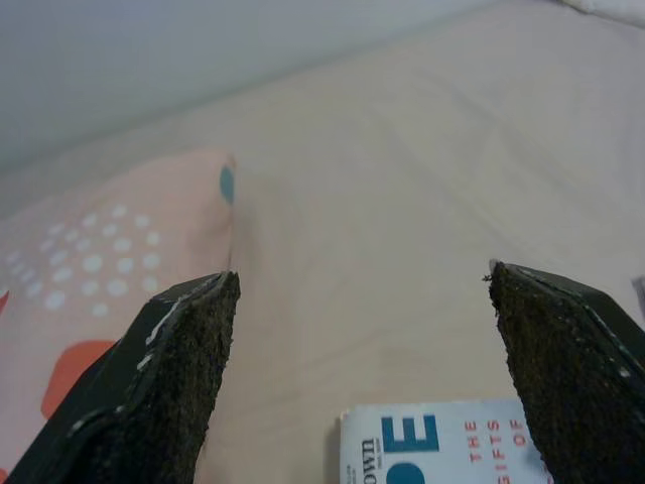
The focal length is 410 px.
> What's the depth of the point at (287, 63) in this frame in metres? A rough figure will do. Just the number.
0.84
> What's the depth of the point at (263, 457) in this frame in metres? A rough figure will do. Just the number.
0.33
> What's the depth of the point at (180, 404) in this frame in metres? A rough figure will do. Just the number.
0.07
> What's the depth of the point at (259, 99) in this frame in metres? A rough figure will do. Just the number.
0.79
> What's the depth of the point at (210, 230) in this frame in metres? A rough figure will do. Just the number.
0.39
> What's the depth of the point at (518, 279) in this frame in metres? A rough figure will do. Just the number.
0.09
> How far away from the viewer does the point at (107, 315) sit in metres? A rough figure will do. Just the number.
0.29
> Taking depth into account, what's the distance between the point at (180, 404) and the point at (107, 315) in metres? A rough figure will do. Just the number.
0.25
